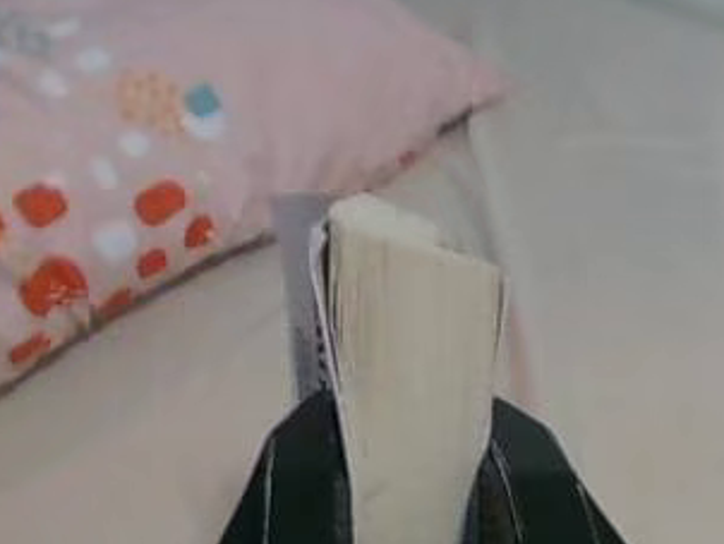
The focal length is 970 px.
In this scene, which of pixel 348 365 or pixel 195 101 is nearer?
pixel 348 365

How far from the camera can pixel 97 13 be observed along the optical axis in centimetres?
68.6

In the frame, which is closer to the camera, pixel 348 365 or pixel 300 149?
pixel 348 365

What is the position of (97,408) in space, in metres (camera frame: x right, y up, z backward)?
(-0.155, -0.080, -0.572)

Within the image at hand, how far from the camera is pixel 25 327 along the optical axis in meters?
0.56

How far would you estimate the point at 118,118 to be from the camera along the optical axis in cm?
63.1

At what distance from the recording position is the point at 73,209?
586 mm

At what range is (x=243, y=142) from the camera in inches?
26.86

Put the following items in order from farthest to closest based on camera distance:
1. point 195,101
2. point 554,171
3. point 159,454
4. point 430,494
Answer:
1. point 554,171
2. point 195,101
3. point 159,454
4. point 430,494

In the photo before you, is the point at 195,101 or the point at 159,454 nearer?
the point at 159,454

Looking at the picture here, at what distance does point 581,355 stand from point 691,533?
0.14m

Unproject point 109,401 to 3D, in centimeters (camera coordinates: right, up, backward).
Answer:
(-14.9, -7.7, -57.7)

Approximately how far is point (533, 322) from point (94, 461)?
0.29 m

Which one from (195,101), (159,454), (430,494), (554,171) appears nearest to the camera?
(430,494)

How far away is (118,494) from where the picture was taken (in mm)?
517

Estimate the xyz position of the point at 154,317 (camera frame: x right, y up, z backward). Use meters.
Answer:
(-0.134, -0.030, -0.635)

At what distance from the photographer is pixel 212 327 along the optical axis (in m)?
0.63

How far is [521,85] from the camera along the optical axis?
896 mm

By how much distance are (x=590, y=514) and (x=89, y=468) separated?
49.1 cm

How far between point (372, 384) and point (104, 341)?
1.824 feet

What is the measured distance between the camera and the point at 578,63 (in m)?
0.93

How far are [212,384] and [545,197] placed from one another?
31.7 centimetres

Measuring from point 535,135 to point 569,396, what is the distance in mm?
303
